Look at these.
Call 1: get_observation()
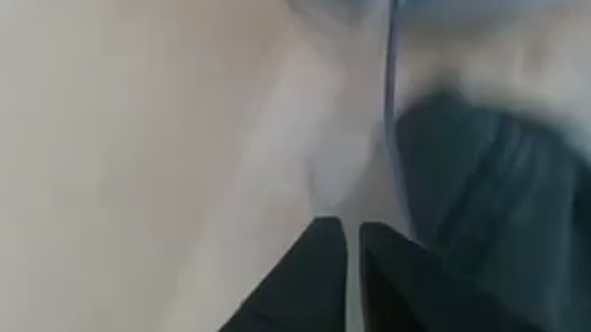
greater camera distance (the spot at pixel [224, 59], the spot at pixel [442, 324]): the spot at pixel [224, 59]
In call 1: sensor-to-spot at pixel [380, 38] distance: 27.9 cm
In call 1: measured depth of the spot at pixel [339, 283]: 8.2 cm
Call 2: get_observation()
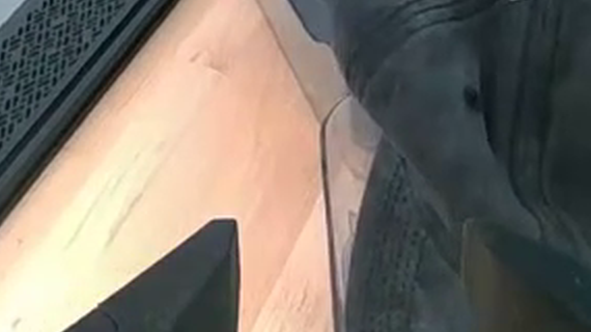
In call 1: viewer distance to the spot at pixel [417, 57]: 28.0 cm
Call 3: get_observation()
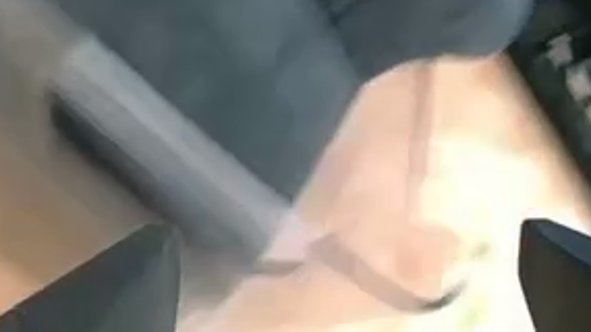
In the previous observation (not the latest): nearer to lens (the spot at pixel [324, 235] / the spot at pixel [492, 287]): the spot at pixel [492, 287]
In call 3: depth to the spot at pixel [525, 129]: 57.3 cm
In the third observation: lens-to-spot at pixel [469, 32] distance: 21.9 cm
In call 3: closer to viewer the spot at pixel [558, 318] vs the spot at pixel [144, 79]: the spot at pixel [558, 318]
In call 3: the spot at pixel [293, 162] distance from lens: 21.8 cm
